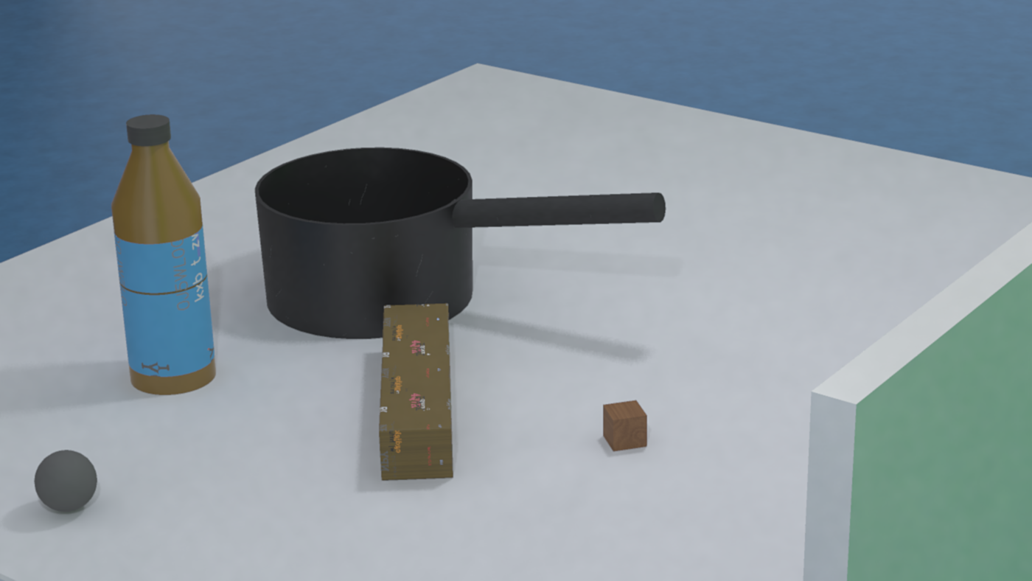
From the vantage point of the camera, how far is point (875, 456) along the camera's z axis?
817mm

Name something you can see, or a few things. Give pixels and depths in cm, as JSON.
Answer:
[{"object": "block", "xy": [624, 425], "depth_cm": 135.3}, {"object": "pot", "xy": [396, 254], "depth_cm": 150.6}]

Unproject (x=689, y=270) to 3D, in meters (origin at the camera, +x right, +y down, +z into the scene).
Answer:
(0.142, -0.016, 1.637)

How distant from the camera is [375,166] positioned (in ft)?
5.405

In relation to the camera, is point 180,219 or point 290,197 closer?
point 180,219

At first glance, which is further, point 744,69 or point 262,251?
point 744,69

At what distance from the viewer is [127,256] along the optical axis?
1.413 meters

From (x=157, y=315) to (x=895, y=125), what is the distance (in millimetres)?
3265

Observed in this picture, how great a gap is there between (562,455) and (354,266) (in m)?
0.249

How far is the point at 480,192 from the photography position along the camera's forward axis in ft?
5.938

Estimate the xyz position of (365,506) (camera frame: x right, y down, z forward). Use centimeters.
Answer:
(-9.7, 14.0, 129.8)

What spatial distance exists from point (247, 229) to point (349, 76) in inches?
125.48

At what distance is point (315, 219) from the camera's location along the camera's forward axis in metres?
1.649

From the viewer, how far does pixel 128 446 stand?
138.0 centimetres

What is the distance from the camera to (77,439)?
1.391 metres

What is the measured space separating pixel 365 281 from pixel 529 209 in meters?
0.135

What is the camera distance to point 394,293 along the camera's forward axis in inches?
59.77

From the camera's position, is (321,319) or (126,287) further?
(321,319)
